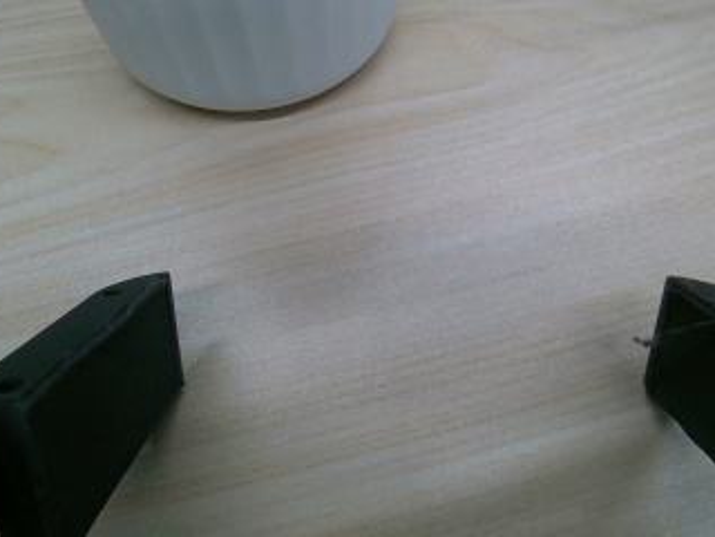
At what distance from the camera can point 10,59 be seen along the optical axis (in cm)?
13.8

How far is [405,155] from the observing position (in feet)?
0.395

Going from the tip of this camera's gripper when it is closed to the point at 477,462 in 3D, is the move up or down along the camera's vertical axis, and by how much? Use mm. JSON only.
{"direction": "down", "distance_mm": 30}

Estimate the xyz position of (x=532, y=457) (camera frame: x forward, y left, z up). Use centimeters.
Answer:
(9.0, -3.3, -3.6)

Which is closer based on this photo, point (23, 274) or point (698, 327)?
point (698, 327)

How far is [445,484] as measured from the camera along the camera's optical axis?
8.8 centimetres

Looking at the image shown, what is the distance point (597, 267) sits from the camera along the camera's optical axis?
106 mm

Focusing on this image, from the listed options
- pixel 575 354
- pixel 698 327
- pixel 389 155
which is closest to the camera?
pixel 698 327

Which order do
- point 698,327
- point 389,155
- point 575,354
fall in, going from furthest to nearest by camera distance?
point 389,155 → point 575,354 → point 698,327

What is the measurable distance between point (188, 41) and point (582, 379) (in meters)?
0.108

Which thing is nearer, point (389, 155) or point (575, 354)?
point (575, 354)

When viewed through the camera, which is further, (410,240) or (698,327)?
(410,240)

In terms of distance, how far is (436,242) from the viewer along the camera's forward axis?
0.360 ft

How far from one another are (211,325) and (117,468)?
38 mm

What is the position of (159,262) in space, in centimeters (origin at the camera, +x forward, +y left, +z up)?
(10.9, 4.4, 0.1)

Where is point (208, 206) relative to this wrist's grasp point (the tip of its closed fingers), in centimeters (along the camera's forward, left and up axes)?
(0.3, 4.8, 2.1)

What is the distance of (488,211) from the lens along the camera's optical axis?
11.3 centimetres

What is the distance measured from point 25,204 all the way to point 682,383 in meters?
0.141

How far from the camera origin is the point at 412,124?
0.125 m

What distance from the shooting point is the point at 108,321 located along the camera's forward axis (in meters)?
0.069

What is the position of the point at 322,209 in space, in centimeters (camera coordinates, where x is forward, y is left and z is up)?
(11.4, 0.8, 1.4)

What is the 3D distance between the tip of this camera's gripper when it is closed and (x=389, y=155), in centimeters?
3.6

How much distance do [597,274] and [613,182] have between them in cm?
2.6

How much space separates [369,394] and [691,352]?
0.181 feet

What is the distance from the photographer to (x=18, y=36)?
142 millimetres

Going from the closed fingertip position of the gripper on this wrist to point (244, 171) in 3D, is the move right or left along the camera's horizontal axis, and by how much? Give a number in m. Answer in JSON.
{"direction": "left", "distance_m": 0.041}

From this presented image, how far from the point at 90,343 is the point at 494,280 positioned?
7.8 centimetres
